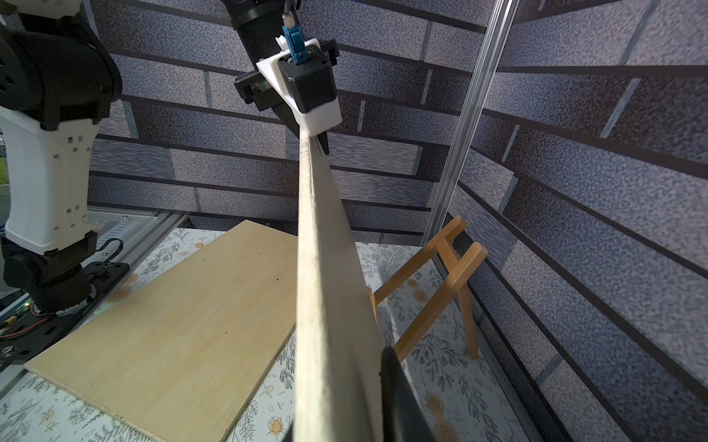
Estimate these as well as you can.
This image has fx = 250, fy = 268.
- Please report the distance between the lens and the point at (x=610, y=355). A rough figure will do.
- approx. 32 cm
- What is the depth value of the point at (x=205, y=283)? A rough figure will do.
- approx. 50 cm
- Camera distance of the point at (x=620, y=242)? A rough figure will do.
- approx. 33 cm
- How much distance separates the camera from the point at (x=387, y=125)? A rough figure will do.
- approx. 64 cm
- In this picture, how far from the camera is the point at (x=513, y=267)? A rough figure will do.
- approx. 49 cm
